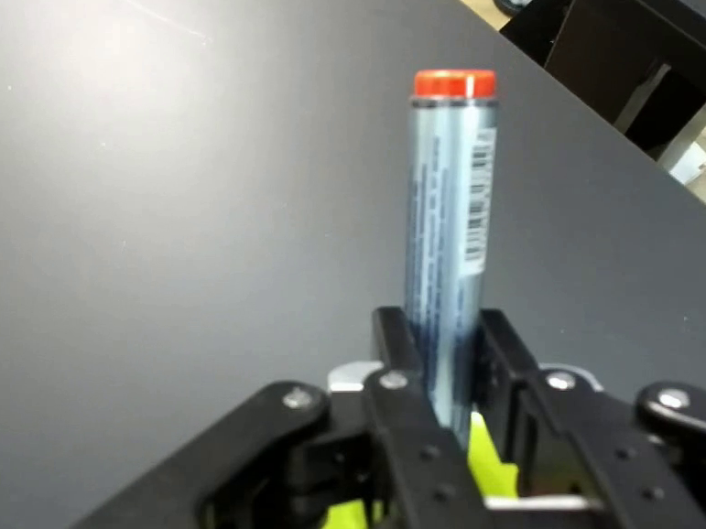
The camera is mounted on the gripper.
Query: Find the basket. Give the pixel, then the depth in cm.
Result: No basket in view, so I can't say.
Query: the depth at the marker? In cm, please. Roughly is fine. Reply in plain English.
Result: Around 15 cm.
